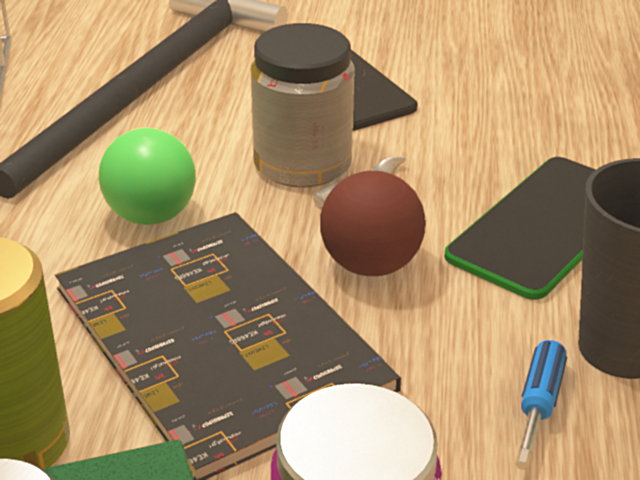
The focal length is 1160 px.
Question: Check: the jar at (302, 104) nearer than 100 centimetres to camera? Yes or no?
Answer: Yes.

Question: What is the depth value of the book at (217, 338)? Say it as you would aloud.
Answer: Sixty-nine centimetres.

Question: From where this photo was taken, how far away is the screwdriver at (540, 393)? Say it as you would aloud.
Answer: Sixty-five centimetres.

